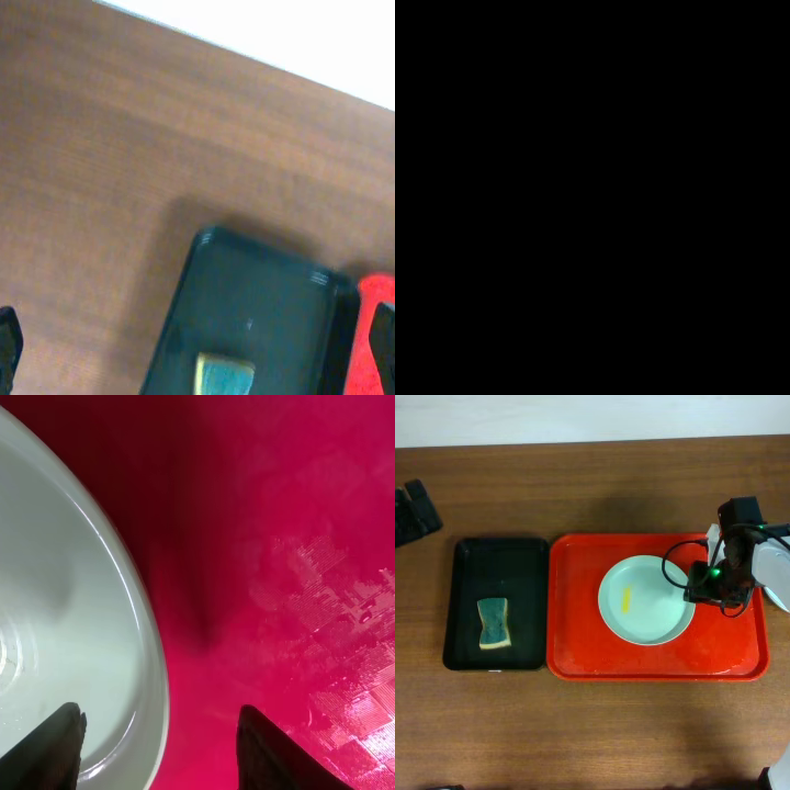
### Does aligning the hand with the wet red tray at (x=358, y=560) involve moving right? Answer yes or no.
Yes

### Estimate how much forward motion is left before the fingertips come level with the wet red tray at (x=358, y=560). Measure in inches. Digits only.
0.7

### Find how much the wet red tray at (x=358, y=560) is above or below the end effector axis, per the wrist camera. Measure in inches. Digits only. Use signs: + is down.
-1.5

